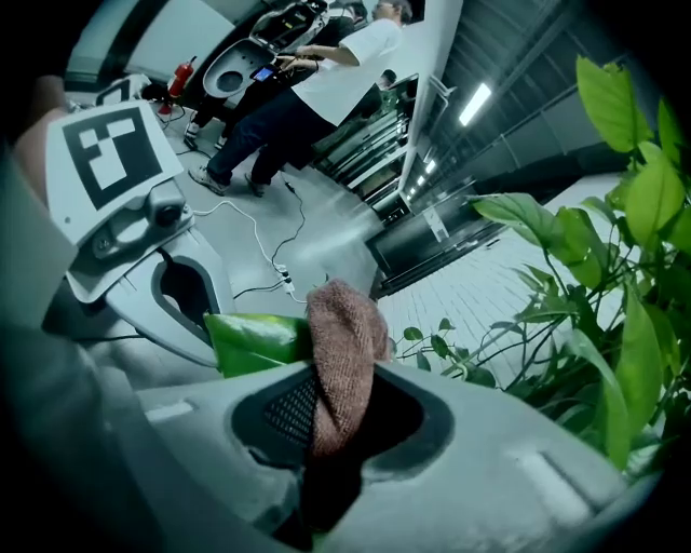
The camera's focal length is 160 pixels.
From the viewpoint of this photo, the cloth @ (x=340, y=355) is 0.075m away.
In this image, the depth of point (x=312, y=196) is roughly 2.038m.
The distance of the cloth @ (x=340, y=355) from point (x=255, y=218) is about 1.185m.
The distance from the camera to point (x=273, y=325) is 0.107m.
